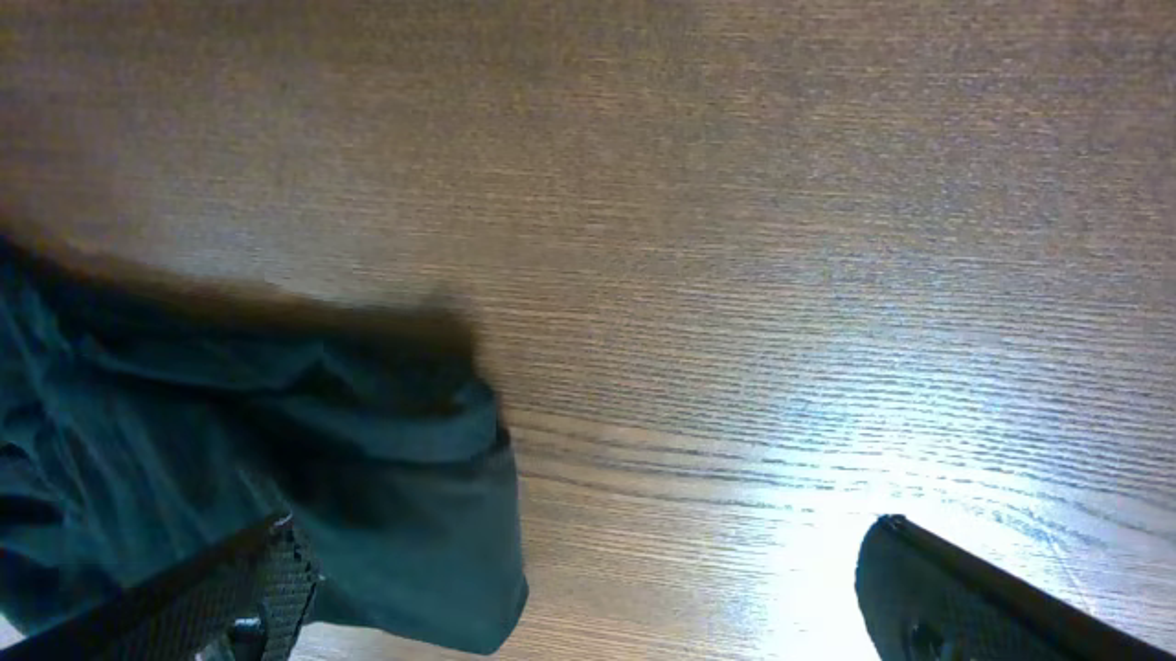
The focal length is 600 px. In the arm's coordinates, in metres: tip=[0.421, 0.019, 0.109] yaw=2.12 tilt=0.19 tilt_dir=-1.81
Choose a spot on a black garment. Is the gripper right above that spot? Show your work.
Black garment: at (190, 425)
Spot straight below the gripper: (630, 333)
Error right in the picture ~ -0.151 m
Error up in the picture ~ -0.032 m
Picture right, in the arm's axes = (cos(yaw), sin(yaw)) = (cos(2.12), sin(2.12)) = (-0.522, 0.853)
Picture up, in the arm's axes = (-sin(yaw), cos(yaw)) = (-0.853, -0.522)
Move = error right * picture right + error up * picture up = -0.151 * (-0.522, 0.853) + (-0.032) * (-0.853, -0.522) = (0.106, -0.112) m
New position = tip + move = (0.421, 0.019) + (0.106, -0.112) = (0.527, -0.093) m
Distance to move = sqrt(0.106**2 + (-0.112)**2) = 0.154 m
Lined up (within 0.02 m)? 0.154 >= 0.02, so no
